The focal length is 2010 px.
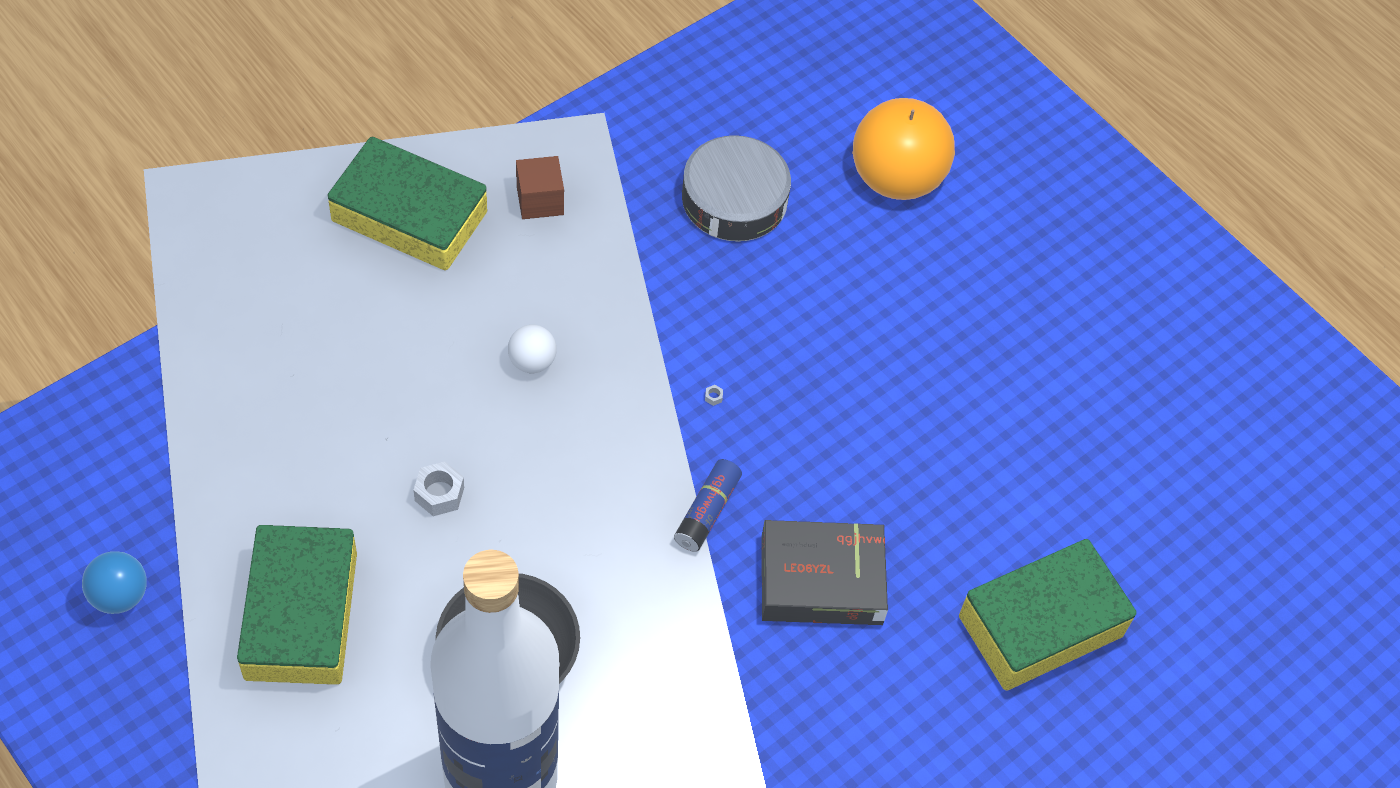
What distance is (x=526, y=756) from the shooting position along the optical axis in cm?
123.2

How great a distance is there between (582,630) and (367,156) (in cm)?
42.6

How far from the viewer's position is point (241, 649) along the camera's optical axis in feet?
4.41

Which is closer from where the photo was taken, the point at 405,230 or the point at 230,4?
the point at 405,230

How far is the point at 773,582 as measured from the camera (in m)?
1.41

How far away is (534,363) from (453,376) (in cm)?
6.6

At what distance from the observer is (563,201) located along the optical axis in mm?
1579

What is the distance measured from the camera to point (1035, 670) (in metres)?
1.40

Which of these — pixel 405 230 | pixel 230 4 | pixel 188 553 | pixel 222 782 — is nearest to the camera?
pixel 222 782

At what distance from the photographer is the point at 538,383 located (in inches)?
59.49

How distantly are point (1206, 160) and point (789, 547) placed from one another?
1236mm

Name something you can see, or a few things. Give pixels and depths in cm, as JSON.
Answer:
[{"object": "box", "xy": [824, 572], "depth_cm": 141.6}, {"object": "bottle", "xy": [496, 685], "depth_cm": 115.4}]

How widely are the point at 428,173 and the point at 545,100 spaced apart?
89.1 centimetres

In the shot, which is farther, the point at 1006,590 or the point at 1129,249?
the point at 1129,249

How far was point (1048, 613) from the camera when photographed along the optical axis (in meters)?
1.40

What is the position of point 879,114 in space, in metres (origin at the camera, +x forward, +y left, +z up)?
(1.583, -0.141, 0.220)

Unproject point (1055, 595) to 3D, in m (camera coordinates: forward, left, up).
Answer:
(1.404, -0.248, -0.141)

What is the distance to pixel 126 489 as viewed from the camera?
56.81 inches
